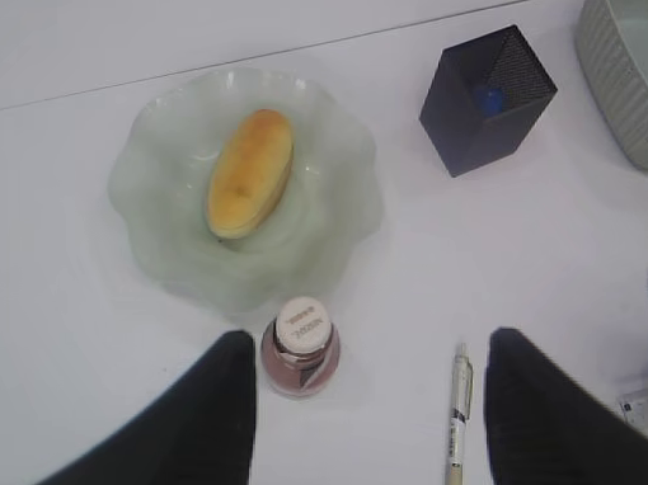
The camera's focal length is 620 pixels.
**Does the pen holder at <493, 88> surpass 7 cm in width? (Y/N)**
Y

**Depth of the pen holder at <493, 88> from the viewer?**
57.6 cm

